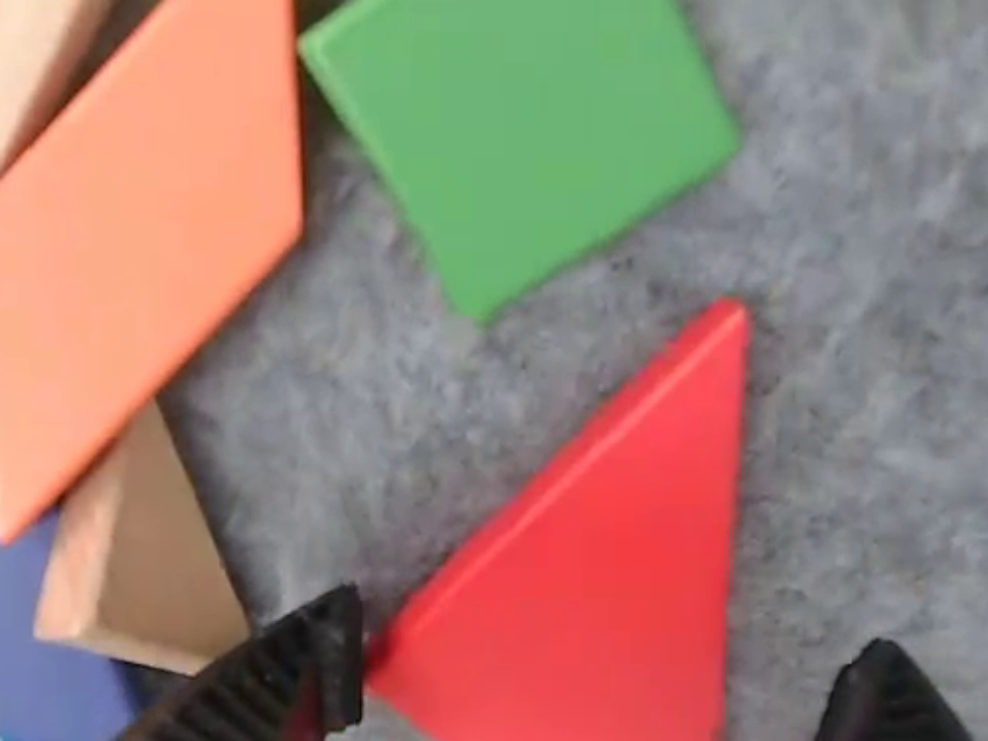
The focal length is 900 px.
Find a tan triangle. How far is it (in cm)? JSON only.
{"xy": [135, 574], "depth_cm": 11.2}
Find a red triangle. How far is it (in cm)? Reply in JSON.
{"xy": [587, 574], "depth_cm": 11.5}
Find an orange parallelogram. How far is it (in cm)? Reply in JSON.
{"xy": [135, 277], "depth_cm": 9.8}
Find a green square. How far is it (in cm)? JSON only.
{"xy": [518, 139], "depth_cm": 9.6}
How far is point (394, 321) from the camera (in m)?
0.113
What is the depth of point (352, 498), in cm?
12.1
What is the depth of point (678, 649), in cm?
12.0
